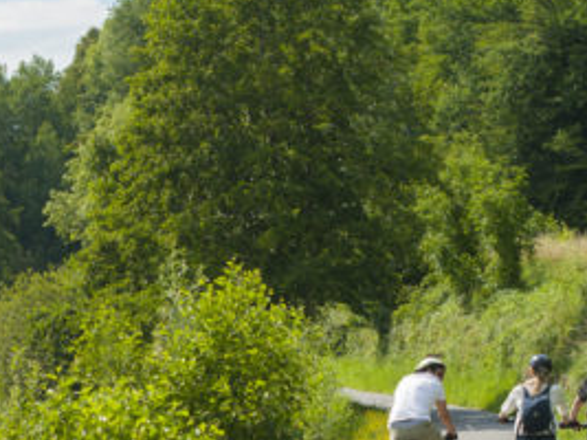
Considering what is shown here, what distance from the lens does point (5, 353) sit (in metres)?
58.7

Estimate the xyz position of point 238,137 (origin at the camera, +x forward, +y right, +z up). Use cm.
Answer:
(3916, -138, 207)

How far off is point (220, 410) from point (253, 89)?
71.7 ft

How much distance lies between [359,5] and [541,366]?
87.8 ft

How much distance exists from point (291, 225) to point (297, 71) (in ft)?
13.1

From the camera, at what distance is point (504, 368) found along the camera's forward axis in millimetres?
37989

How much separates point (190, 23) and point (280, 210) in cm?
538

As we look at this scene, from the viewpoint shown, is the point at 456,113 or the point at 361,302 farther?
the point at 456,113

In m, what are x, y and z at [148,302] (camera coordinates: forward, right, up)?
(36.82, -3.44, -1.96)

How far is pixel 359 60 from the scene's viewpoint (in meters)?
40.7

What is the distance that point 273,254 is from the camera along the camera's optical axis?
3876cm

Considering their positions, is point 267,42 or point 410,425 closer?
point 410,425

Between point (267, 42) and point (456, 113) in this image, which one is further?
point (456, 113)

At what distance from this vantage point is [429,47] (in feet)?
201

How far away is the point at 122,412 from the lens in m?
15.0

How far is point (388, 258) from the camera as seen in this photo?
39.9 m

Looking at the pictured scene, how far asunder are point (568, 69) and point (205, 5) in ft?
60.6

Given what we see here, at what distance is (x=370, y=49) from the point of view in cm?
4111

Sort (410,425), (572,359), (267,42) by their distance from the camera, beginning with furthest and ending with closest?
(267,42) > (572,359) > (410,425)

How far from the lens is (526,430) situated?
15.6 meters

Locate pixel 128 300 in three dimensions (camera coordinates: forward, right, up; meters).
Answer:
(37.41, -3.97, -1.94)

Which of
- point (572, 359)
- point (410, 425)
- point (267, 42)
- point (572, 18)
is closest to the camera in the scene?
point (410, 425)

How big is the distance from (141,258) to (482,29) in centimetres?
2239
